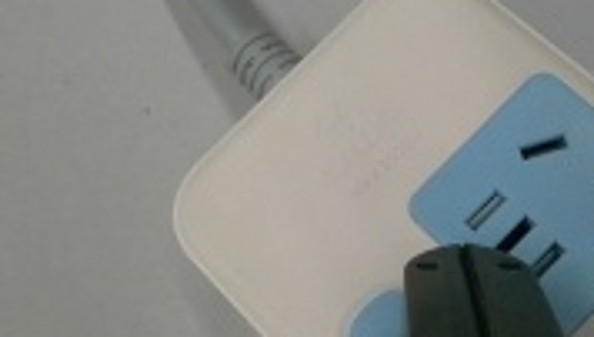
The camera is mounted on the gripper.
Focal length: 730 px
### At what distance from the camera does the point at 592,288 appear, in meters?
The depth is 0.107 m.

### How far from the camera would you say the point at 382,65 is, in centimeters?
About 12.9 cm from the camera.

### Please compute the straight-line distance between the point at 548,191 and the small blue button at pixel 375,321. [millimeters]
It's about 35 mm.

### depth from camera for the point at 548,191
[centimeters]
The point at 548,191 sits about 11.4 cm away.

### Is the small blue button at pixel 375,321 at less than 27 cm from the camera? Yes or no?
yes

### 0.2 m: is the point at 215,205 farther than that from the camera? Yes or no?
no

